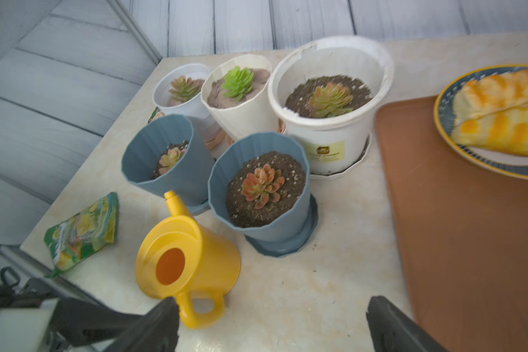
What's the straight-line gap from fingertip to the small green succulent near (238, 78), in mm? 333
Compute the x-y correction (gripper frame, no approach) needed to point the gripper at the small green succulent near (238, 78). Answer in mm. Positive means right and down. (-65, -93)
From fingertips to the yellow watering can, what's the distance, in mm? 175
